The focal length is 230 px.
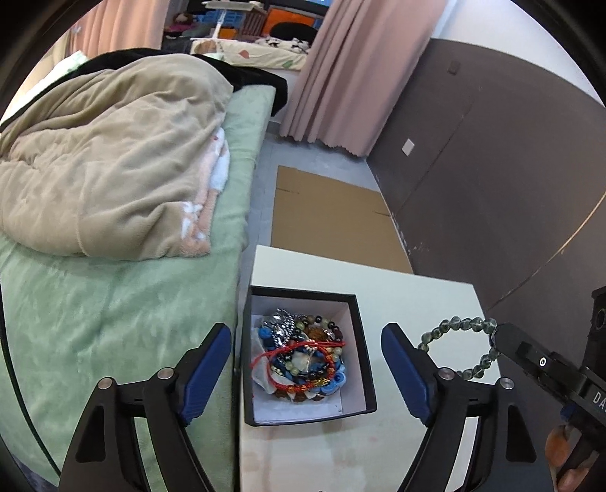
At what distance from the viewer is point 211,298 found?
0.242m

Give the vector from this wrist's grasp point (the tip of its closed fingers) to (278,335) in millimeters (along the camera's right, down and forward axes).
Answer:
(-24, 31, 75)

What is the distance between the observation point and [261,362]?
186 millimetres

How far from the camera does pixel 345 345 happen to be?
8.61 inches

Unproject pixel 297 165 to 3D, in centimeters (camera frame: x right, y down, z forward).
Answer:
(-4.1, -58.6, 131.5)

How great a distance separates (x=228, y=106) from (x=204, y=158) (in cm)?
41.0

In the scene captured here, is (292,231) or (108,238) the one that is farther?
(292,231)

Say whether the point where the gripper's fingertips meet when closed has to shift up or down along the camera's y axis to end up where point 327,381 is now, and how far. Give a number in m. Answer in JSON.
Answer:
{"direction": "down", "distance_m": 0.068}

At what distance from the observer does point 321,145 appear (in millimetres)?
1600

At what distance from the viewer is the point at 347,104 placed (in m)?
1.243

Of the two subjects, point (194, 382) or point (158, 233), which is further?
point (158, 233)

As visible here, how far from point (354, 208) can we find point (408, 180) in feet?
1.186

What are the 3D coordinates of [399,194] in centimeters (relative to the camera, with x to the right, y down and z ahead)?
(55.2, -40.1, 124.8)

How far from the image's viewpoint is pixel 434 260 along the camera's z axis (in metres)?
0.932

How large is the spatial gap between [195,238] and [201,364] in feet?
0.686

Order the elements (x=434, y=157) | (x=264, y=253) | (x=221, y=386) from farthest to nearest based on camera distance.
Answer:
(x=434, y=157)
(x=264, y=253)
(x=221, y=386)

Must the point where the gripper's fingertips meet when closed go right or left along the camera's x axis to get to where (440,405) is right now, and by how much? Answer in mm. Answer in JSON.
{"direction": "right", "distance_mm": 45}

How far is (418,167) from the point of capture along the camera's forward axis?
108.6 centimetres

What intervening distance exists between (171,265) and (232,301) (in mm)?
86

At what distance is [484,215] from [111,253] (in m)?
1.031

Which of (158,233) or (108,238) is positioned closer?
(108,238)

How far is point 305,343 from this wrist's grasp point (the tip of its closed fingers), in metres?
0.079

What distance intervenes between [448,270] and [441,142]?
25.31 inches

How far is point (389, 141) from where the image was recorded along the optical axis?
4.499 ft

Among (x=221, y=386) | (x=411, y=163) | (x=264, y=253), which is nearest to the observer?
(x=221, y=386)

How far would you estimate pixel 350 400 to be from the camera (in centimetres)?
19.5

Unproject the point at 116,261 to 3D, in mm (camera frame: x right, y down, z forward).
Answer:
(-226, -2, 212)
